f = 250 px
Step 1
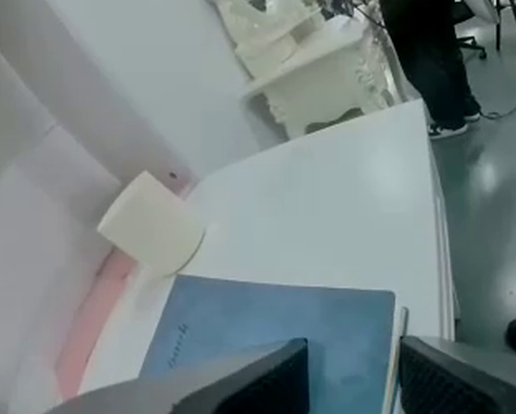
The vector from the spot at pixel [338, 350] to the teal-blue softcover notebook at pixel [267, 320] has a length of 4.7 cm.
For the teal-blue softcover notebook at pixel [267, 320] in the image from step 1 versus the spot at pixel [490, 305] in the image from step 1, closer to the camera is the teal-blue softcover notebook at pixel [267, 320] in the image from step 1.
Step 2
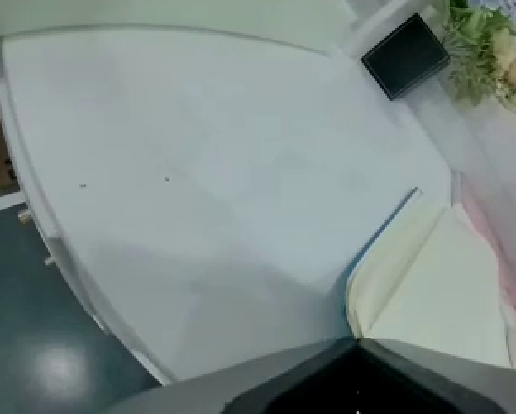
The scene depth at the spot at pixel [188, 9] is 13.2 cm.
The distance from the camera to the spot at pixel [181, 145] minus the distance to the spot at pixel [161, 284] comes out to 2.8 cm.
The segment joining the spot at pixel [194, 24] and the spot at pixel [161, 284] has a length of 14.8 cm.
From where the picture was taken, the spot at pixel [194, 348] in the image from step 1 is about 16.8 cm away.
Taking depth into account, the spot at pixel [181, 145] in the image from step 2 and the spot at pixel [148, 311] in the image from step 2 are 6.6 cm apart.
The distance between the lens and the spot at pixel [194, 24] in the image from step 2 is 14.4 cm.
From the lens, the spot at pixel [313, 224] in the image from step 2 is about 13.0 cm away.
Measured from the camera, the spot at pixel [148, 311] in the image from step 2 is 7.8 cm away.
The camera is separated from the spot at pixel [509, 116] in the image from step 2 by 31.1 cm.
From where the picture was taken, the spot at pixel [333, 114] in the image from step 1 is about 83.4 cm away.
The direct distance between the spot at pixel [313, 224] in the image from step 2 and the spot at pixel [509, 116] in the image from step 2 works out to 52.4 cm.
